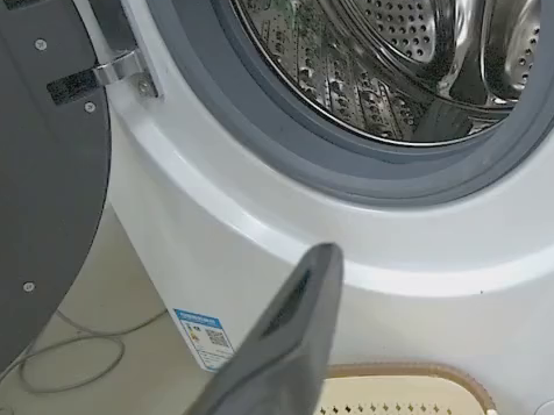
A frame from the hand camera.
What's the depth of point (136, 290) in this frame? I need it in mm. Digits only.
1075

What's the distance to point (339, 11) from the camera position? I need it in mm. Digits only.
811

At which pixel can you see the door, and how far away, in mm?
(38, 198), 510 mm

